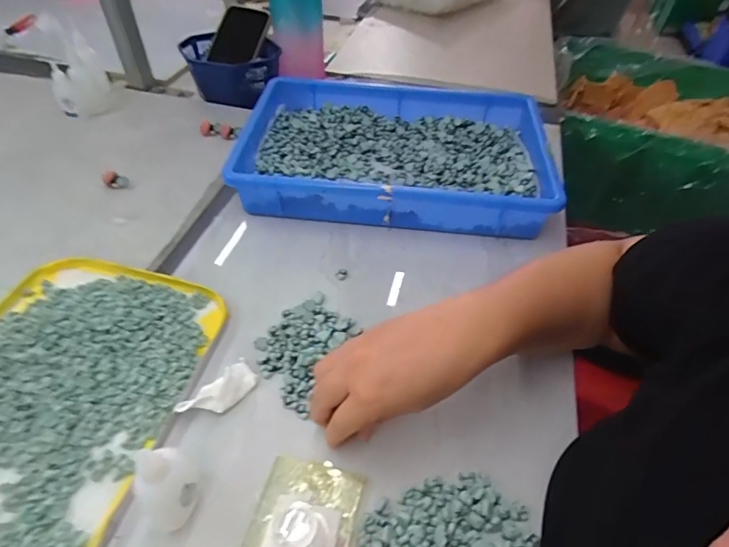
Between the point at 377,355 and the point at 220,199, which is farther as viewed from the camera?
the point at 220,199

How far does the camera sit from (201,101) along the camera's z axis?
2.360 ft

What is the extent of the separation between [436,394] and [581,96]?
44.41 inches

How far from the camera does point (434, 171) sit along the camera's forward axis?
56.6cm

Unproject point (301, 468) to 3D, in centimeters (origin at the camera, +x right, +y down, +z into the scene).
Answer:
(-4.7, 14.5, 33.6)

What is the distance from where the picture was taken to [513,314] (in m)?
0.319

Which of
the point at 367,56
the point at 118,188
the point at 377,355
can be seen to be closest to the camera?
the point at 377,355

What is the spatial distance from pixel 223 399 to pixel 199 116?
48.4cm

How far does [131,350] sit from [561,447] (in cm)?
36.4

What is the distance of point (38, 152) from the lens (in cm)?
61.6

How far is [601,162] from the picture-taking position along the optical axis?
0.874m

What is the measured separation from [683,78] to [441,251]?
1005 millimetres

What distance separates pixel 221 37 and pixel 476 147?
0.451 meters

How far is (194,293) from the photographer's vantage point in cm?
44.4

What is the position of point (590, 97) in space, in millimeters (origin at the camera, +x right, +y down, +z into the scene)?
(577, -449, 1154)

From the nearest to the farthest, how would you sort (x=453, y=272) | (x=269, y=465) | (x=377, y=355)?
1. (x=377, y=355)
2. (x=269, y=465)
3. (x=453, y=272)

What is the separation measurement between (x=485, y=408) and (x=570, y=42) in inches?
42.65

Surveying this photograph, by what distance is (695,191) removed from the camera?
0.816m

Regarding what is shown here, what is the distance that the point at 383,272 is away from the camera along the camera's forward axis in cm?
47.5

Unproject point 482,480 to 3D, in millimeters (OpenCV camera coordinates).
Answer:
(86, 152, 331)

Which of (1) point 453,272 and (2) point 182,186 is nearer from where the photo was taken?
(1) point 453,272

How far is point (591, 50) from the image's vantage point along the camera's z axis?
1109 mm

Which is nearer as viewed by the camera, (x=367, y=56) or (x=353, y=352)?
(x=353, y=352)
